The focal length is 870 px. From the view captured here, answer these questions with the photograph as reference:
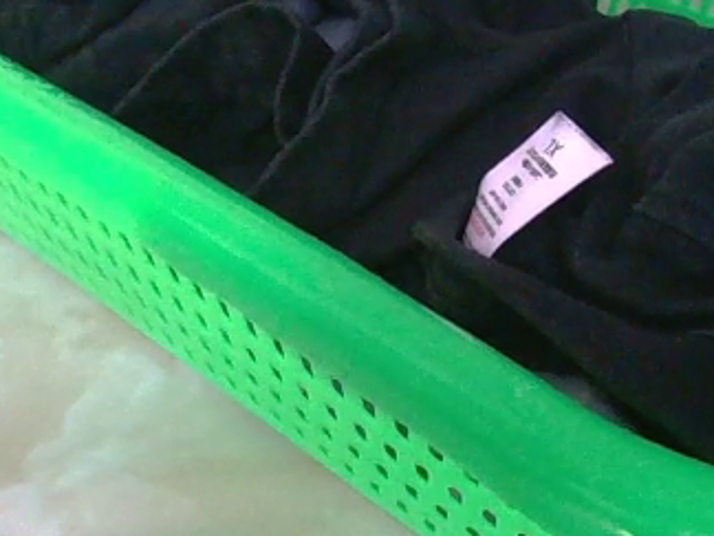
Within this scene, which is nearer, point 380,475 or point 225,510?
point 380,475

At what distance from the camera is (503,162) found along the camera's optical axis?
7.42 inches

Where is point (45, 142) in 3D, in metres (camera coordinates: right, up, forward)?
(-0.048, 0.019, 0.137)

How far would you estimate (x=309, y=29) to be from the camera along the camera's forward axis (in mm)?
216

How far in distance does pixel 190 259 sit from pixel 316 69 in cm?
10.6

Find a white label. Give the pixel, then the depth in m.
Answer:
[534, 177], 0.174 m

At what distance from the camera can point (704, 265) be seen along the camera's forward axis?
14.1cm

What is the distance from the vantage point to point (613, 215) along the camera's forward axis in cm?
16.2

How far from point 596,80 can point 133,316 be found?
0.421 feet

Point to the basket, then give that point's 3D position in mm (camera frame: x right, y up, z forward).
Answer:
[355, 369], at (0, -13, 109)

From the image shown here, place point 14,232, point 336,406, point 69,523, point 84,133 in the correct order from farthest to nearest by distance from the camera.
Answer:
1. point 14,232
2. point 69,523
3. point 336,406
4. point 84,133

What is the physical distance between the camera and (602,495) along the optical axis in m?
0.093

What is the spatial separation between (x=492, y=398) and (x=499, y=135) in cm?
10.7

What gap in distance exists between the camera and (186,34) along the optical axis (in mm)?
229

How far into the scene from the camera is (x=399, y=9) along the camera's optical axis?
21.5 cm

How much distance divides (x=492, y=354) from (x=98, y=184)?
6.4cm

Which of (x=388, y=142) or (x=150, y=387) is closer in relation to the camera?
(x=388, y=142)

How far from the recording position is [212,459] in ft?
0.685

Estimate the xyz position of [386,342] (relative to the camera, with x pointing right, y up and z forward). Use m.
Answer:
(0.004, -0.009, 0.107)
